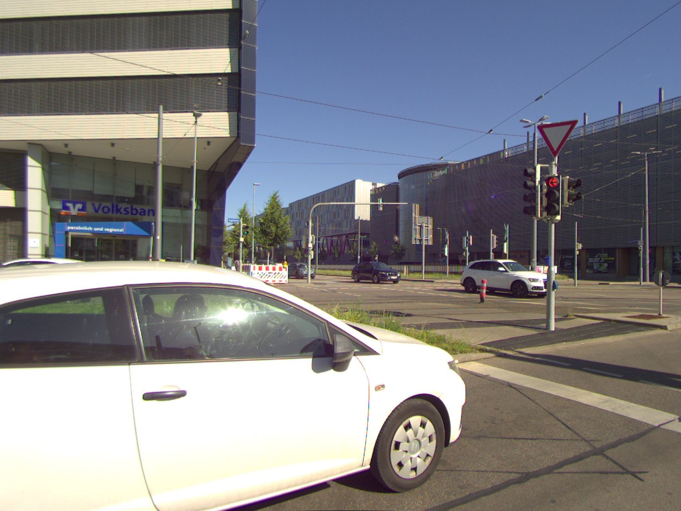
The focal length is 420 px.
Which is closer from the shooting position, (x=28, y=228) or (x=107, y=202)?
(x=28, y=228)

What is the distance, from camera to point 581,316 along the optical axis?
10.4m

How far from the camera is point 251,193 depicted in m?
40.6

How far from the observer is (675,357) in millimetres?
6424

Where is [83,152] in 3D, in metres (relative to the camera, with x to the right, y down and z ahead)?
(-18.08, -6.97, 29.92)

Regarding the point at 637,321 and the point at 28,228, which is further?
the point at 28,228

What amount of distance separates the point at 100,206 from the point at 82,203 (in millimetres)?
1102

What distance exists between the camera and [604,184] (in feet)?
205

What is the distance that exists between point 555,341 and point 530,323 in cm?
184

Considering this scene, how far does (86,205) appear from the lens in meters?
30.2

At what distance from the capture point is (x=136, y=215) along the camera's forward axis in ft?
116

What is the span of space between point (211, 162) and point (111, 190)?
24.3 ft

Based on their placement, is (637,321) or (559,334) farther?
(637,321)

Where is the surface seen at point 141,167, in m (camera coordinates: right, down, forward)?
(-15.08, -6.40, 32.14)

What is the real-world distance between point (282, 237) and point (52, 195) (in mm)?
16553

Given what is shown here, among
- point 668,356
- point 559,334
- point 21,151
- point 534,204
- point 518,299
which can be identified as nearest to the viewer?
point 668,356

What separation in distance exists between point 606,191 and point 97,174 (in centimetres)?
6606

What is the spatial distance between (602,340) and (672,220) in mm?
61659

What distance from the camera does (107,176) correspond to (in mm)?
31083

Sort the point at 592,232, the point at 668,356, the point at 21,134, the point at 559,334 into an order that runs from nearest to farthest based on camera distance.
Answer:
1. the point at 668,356
2. the point at 559,334
3. the point at 21,134
4. the point at 592,232

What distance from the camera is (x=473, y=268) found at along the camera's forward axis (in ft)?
67.1

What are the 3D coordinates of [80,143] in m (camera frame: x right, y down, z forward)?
(-16.94, -6.98, 27.67)

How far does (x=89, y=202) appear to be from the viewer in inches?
1199
